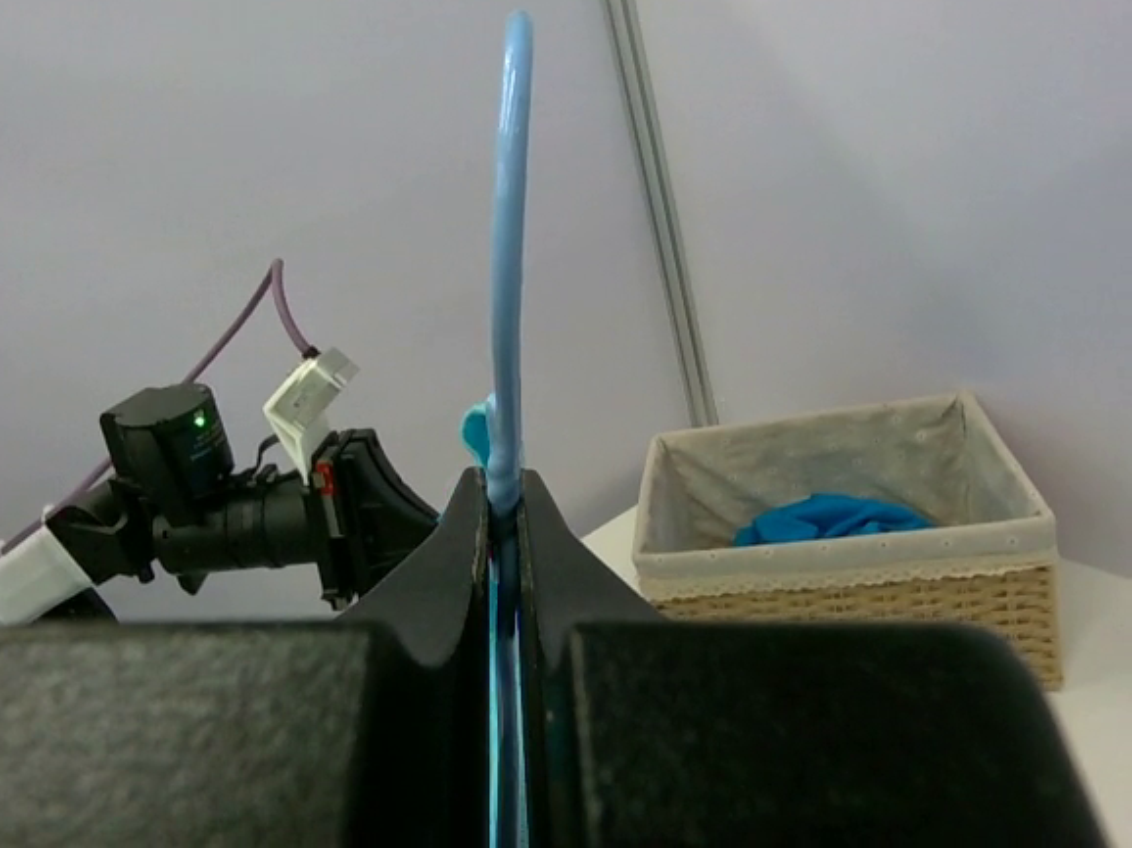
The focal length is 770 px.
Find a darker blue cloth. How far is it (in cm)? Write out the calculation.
Position in the image: (825, 516)
Edges: (750, 523), (908, 507)
Size in the image = sqrt((908 - 750)^2 + (523 - 507)^2) = 159 px
Physical size ≈ 16.6 cm
Distance = focal length * physical size / size in the image = 770 * 16.6 / 159 = 80.4 cm
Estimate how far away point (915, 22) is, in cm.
71.2
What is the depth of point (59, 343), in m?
0.762
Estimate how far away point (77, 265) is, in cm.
75.7
